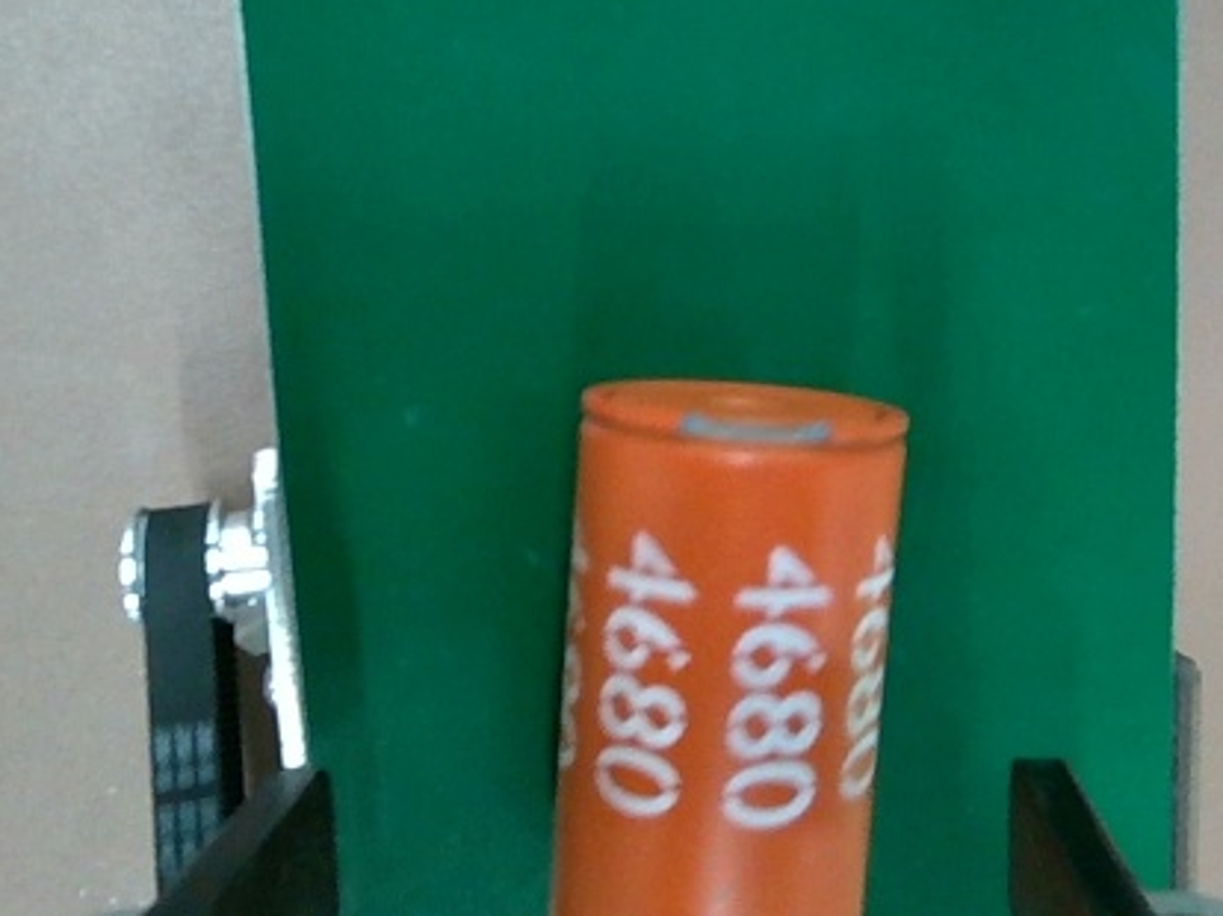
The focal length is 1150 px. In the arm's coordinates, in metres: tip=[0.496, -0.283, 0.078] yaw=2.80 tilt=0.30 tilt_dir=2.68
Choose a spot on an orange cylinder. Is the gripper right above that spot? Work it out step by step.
Orange cylinder: at (728, 716)
Where the gripper would land: (679, 791)
Offset right in the image ≈ 0.002 m
Offset up in the image ≈ 0.020 m
Image right, in the arm's axes = (cos(yaw), sin(yaw)) = (cos(2.80), sin(2.80)) = (-0.942, 0.335)
Image up, in the arm's axes = (-sin(yaw), cos(yaw)) = (-0.335, -0.942)
Move = offset right × image right + offset up × image up = 0.002 × (-0.942, 0.335) + 0.020 × (-0.335, -0.942) = (-0.009, -0.018) m
Target = tip + move = (0.496, -0.283) + (-0.009, -0.018) = (0.487, -0.301) m
Length of the move = √((-0.009)² + (-0.018)²) = 0.02012 m
Lined up (within 0.02 m)? 0.02012 ≥ 0.02, so no
